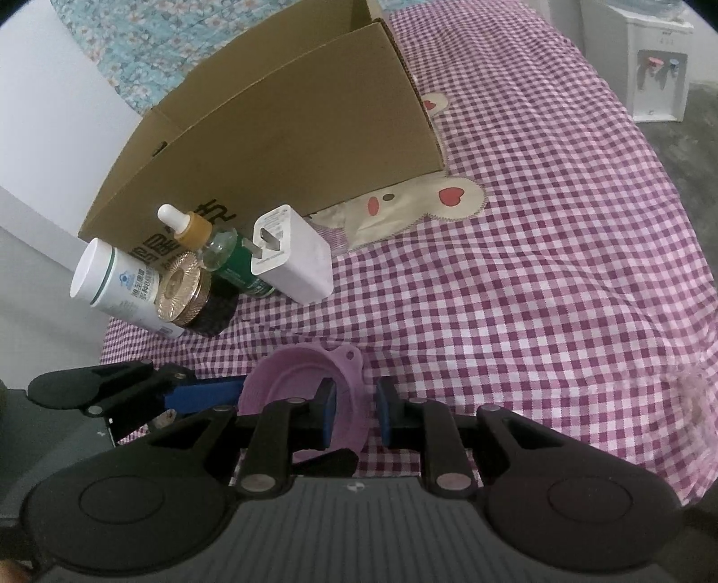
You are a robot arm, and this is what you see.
Question: What's the camera's distance to the purple-and-white checked cloth seen at (538, 268) in cm? A rough figure will do. Spell it out.
Answer: fifteen centimetres

Question: distance from camera to the point at (589, 262) in cm? A rough figure will do. Spell it out.
Answer: fourteen centimetres

Question: Tell me if the point at (115, 150) is farther away than the point at (198, 77). Answer yes or no.
Answer: yes

